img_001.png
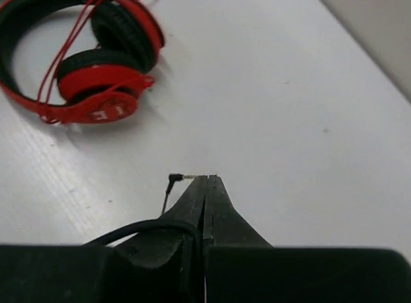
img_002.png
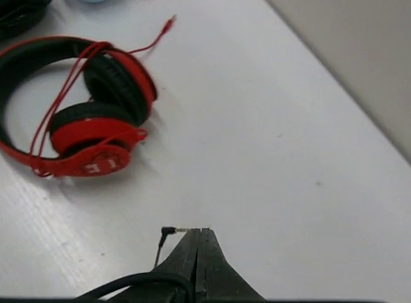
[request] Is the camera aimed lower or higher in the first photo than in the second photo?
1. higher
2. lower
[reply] 2. lower
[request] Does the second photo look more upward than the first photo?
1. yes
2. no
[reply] 1. yes
